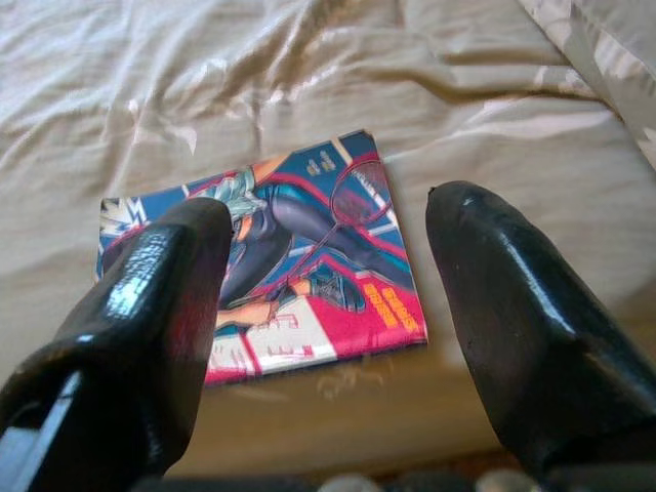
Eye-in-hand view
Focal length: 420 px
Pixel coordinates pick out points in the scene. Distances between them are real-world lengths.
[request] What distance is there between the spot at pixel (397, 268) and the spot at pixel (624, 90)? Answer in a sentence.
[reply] Measured point to point, the spot at pixel (397, 268) and the spot at pixel (624, 90) are 17.1 cm apart.
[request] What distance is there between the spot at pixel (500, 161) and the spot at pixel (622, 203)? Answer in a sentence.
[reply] Measured point to point, the spot at pixel (500, 161) and the spot at pixel (622, 203) are 7.3 cm apart.
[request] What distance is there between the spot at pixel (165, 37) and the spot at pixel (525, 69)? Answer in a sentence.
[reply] Measured point to point, the spot at pixel (165, 37) and the spot at pixel (525, 69) are 33.3 cm apart.
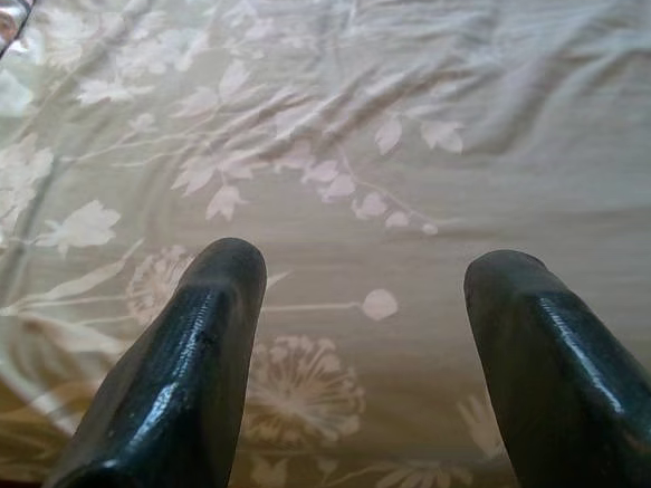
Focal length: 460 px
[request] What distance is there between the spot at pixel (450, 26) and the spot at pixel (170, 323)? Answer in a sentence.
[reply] Measured point to point, the spot at pixel (450, 26) and the spot at pixel (170, 323) are 43.2 cm apart.
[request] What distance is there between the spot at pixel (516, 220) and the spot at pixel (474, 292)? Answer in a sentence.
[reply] Measured point to point, the spot at pixel (516, 220) and the spot at pixel (474, 292) are 22.9 cm apart.
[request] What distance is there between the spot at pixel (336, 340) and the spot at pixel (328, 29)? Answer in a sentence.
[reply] Measured point to point, the spot at pixel (336, 340) and the spot at pixel (328, 29) are 30.2 cm apart.
